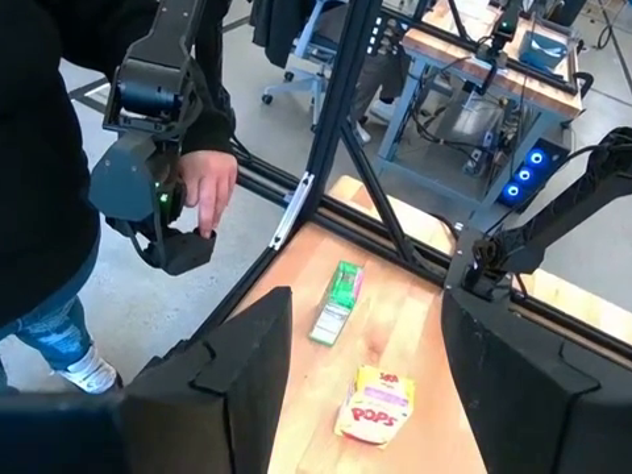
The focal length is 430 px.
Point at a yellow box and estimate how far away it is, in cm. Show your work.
Pixel: (375, 410)
Edges: (347, 398), (407, 417)
Apparent size = √((407 − 347)² + (417 − 398)²) = 63 px
Real size ≈ 7.5 cm
Distance = focal length × real size ÷ apparent size = 430 × 7.5 ÷ 63 = 51.2 cm
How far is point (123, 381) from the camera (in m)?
1.367
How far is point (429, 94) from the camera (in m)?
3.121
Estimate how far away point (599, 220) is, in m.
2.752
